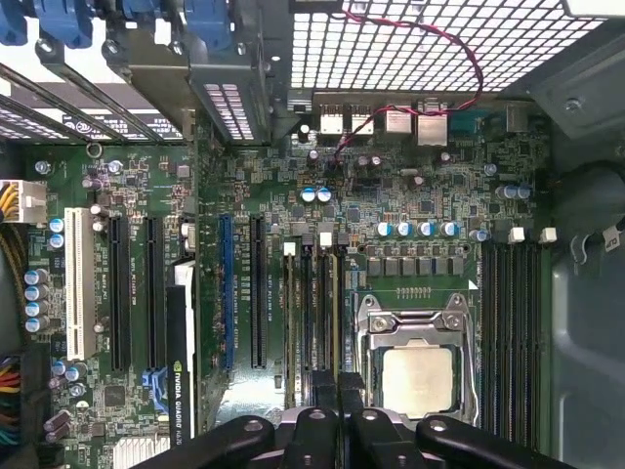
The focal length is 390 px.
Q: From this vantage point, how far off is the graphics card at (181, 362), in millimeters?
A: About 164 millimeters.
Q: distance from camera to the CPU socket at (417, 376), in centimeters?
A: About 23.4 centimeters.
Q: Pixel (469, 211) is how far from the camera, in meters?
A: About 0.243 meters.
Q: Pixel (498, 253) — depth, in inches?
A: About 9.5 inches.
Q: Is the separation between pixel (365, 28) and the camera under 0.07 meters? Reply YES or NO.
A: NO.
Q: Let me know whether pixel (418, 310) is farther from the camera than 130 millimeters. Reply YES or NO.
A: YES.
